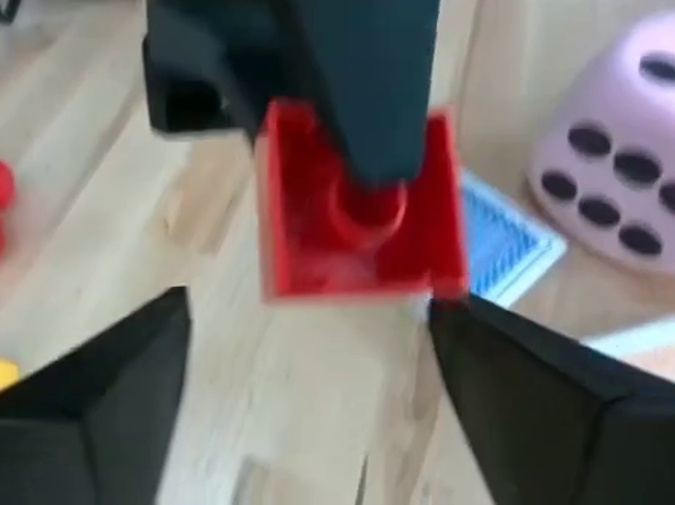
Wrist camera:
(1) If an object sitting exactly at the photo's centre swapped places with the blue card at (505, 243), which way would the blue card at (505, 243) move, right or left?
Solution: left
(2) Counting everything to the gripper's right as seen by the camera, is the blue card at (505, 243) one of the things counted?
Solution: yes
